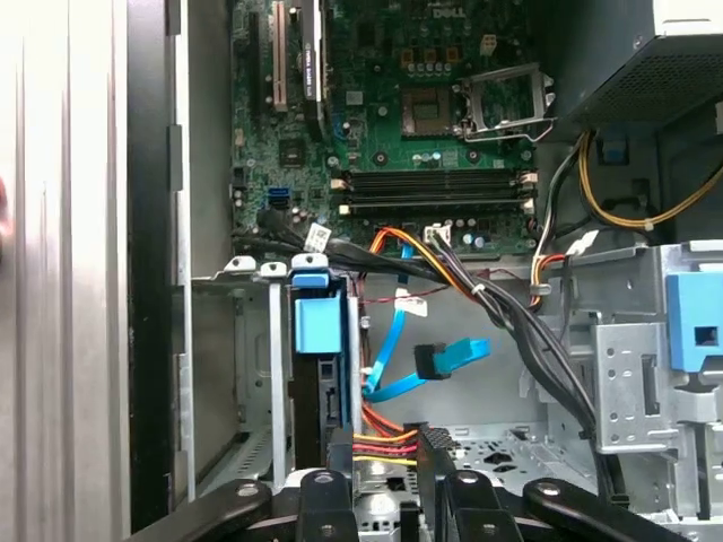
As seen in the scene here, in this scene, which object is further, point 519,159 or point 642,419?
point 519,159

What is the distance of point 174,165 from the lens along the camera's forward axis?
0.209 metres

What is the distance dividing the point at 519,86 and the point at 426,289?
18.7 cm

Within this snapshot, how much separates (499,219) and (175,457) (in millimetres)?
283

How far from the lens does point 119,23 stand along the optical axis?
0.392m

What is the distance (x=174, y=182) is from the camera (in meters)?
0.209

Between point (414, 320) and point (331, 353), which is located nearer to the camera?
point (331, 353)

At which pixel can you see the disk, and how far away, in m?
[311,340], 0.217 m

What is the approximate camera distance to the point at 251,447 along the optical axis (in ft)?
1.024

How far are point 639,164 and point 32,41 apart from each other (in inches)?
21.11

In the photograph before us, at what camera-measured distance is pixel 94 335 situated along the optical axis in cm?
37.6

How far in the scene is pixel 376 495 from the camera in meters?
0.246

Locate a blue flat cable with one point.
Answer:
(401, 387)

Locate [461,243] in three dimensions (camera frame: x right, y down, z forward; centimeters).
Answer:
(8.2, -2.6, 35.9)

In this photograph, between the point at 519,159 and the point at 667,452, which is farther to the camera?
the point at 519,159

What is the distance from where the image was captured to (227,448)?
328mm

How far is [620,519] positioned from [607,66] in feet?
0.863

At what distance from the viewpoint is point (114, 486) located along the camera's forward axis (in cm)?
36.9

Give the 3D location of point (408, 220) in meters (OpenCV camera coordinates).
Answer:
(0.039, -0.044, 0.355)
